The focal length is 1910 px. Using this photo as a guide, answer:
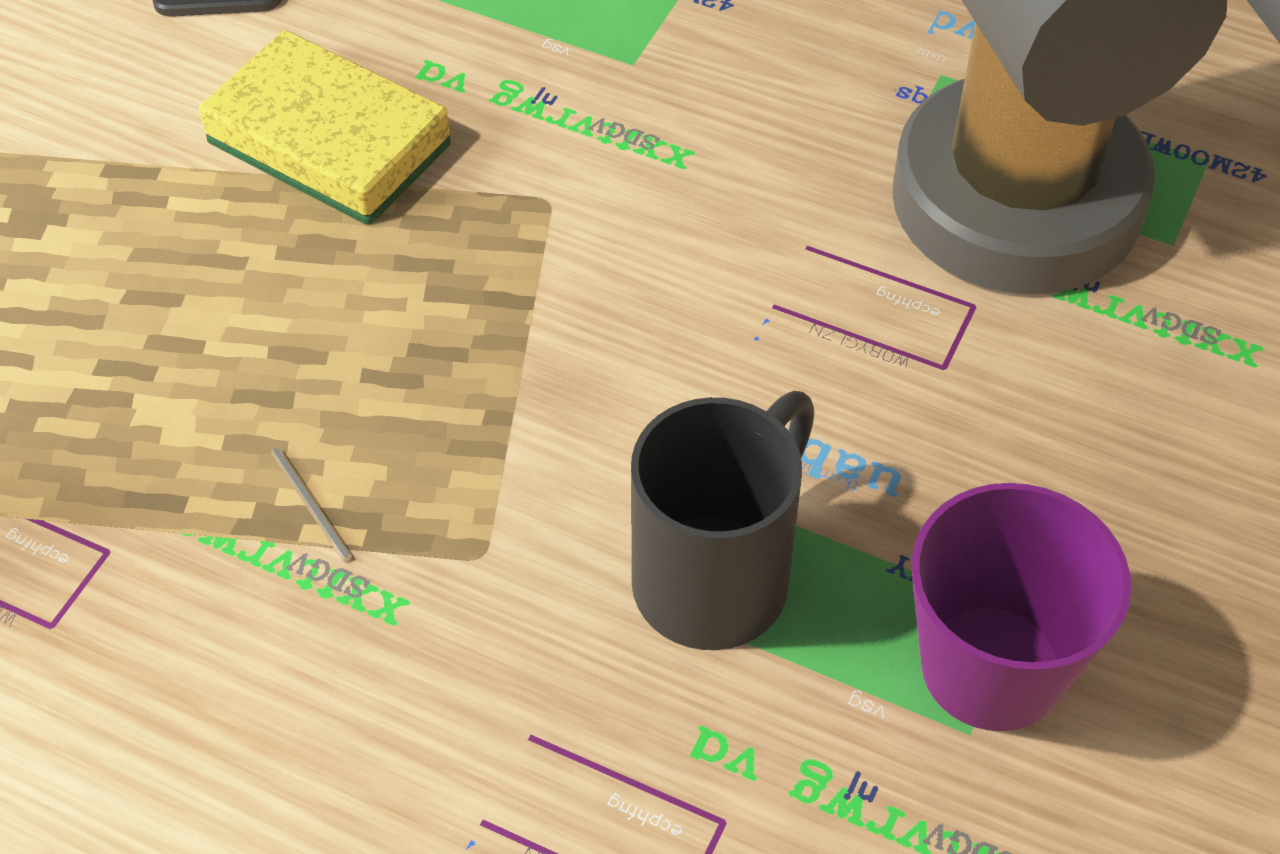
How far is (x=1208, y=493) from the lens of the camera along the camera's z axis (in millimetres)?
862

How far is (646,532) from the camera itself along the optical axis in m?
0.767

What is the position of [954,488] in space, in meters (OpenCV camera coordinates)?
(0.142, 0.028, 0.864)

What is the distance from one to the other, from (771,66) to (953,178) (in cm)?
14.5

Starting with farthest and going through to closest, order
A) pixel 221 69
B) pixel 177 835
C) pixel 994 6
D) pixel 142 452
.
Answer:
1. pixel 221 69
2. pixel 142 452
3. pixel 994 6
4. pixel 177 835

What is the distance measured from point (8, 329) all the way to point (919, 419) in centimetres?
43.6

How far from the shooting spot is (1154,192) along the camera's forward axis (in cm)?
97.0

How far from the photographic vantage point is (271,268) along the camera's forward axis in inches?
37.01

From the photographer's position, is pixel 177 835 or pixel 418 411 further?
pixel 418 411

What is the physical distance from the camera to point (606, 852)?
0.761 m

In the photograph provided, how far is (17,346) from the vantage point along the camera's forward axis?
0.911 m

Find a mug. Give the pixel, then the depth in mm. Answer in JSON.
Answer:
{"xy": [721, 491], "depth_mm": 833}

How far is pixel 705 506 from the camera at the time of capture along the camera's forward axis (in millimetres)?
843

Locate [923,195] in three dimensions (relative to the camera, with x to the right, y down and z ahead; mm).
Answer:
(137, -112, 922)

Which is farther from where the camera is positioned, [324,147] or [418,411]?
[324,147]

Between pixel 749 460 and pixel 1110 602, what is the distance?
0.159 m

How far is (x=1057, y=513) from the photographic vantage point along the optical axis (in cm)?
77.3

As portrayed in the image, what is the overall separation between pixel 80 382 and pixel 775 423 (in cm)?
34.1
